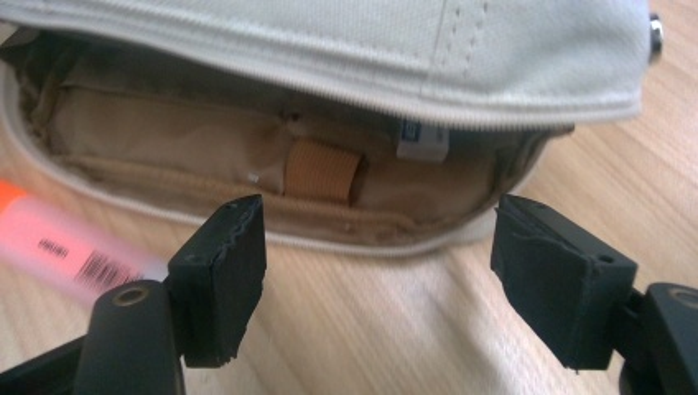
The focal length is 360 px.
The straight-line distance between the spot at pixel (511, 89) and the open pocket at pixel (272, 165) is 96 millimeters.
The picture puts the open pocket at pixel (272, 165) at a depth of 145 millimeters.
In this image, the depth of the spot at pixel (265, 160) is roughly 146 millimeters.
